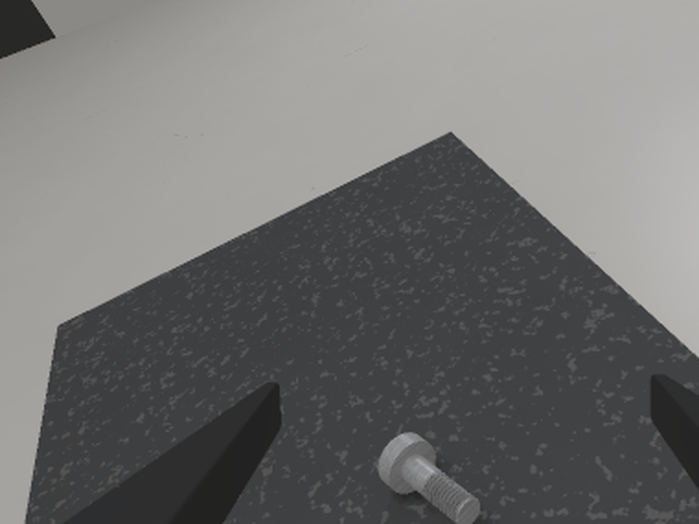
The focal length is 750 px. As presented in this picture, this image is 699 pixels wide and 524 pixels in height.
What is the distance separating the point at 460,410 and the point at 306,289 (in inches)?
4.13

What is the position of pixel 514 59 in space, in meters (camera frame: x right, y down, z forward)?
(0.091, -0.113, 0.407)

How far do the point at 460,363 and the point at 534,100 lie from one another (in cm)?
17.7

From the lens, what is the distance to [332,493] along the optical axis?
21.4 centimetres

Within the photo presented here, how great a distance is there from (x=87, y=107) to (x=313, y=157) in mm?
349

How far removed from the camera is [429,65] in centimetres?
45.0

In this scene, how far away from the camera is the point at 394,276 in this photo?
0.286 m

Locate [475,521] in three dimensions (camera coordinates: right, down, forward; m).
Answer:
(0.032, 0.065, 0.186)

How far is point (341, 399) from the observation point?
0.798 ft

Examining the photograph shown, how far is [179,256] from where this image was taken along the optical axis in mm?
376

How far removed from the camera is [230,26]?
72.4 centimetres

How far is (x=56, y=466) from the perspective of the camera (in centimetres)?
27.9

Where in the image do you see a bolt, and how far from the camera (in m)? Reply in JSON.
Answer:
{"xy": [416, 471], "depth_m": 0.192}

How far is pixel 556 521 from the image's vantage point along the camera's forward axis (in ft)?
0.578
